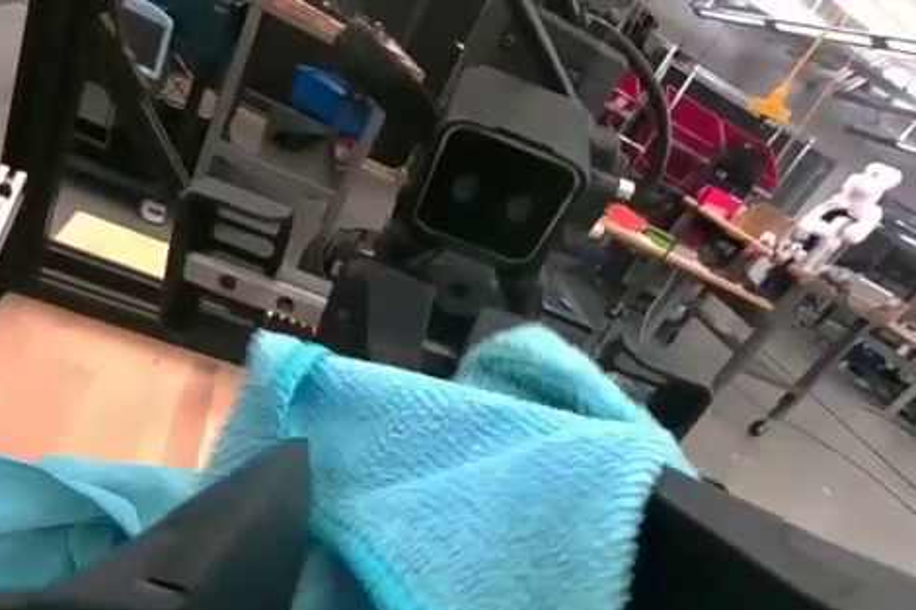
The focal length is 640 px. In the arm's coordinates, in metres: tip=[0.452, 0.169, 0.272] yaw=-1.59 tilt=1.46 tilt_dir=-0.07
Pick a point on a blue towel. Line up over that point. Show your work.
Blue towel: pixel (488, 470)
Going straight down, the gripper lands: below the image
Offset right in the image ≈ 0.001 m
Offset up in the image ≈ -0.014 m (measured parallel to the ground, though from here the point appears above the landing spot)
Image right, in the arm's axes = (cos(yaw), sin(yaw)) = (cos(-1.59), sin(-1.59)) = (-0.019, -1.000)
Image up, in the arm's axes = (-sin(yaw), cos(yaw)) = (1.000, -0.019)
Move = offset right · image right + offset up · image up = 0.001 · (-0.019, -1.000) + (-0.014) · (1.000, -0.019) = (-0.014, -0.001) m
New position = tip + move = (0.452, 0.169) + (-0.014, -0.001) = (0.438, 0.168) m
Length of the move = √((-0.014)² + (-0.001)²) = 0.014 m
Already lined up (within 0.02 m)? 0.014 < 0.02, so yes
